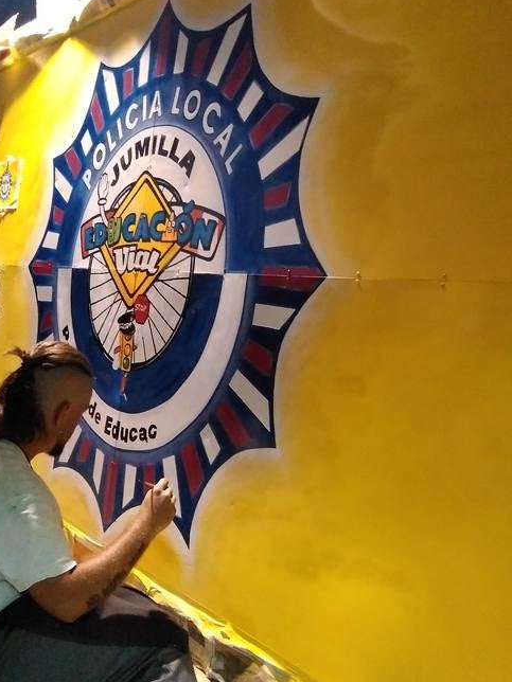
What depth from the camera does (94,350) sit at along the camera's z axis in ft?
8.37

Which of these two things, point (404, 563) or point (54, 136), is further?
point (54, 136)

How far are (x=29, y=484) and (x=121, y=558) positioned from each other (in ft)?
0.96

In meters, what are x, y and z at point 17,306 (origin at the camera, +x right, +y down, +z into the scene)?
(-1.13, -0.16, 3.04)

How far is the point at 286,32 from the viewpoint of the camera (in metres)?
1.83

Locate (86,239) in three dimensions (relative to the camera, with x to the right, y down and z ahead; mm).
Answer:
(-692, -411, 2628)

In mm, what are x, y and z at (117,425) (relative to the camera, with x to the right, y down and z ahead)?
(-523, 318, 2404)

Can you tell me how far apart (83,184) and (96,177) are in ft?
0.37

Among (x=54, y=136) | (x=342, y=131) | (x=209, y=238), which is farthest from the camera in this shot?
(x=54, y=136)

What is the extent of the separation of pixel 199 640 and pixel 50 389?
96 cm

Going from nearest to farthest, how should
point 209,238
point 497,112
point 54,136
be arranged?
1. point 497,112
2. point 209,238
3. point 54,136

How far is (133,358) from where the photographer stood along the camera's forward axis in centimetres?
236

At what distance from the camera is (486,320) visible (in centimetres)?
140

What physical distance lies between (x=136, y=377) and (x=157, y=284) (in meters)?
0.35

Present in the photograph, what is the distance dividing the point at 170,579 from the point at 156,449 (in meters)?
0.45

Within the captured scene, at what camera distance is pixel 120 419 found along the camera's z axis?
2392mm

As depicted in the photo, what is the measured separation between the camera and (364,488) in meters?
1.60

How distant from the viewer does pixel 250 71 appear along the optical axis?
194 cm

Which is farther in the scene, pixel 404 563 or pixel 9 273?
pixel 9 273

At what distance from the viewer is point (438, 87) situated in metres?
1.47

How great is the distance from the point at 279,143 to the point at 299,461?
89 centimetres

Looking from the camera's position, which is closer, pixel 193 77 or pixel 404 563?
pixel 404 563

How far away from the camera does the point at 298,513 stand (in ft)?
5.74
